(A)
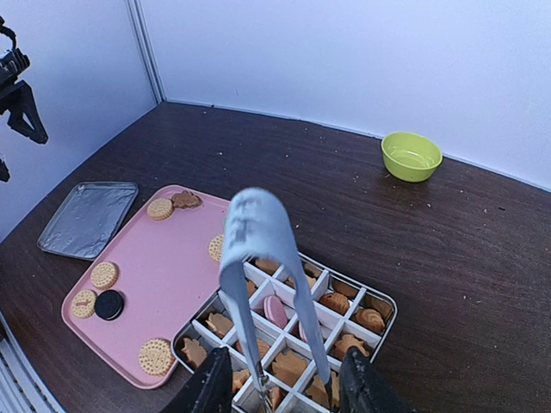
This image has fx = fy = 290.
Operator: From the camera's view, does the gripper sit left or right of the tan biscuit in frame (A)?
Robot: Right.
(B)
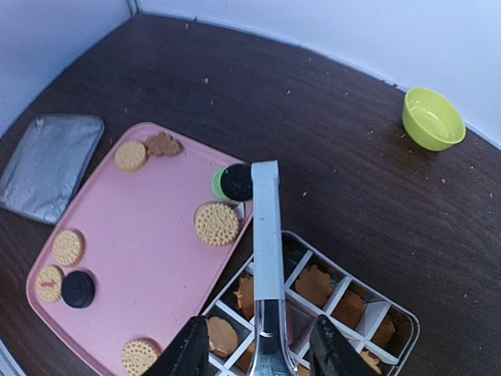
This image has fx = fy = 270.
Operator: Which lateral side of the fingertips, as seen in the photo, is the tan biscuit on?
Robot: Left.
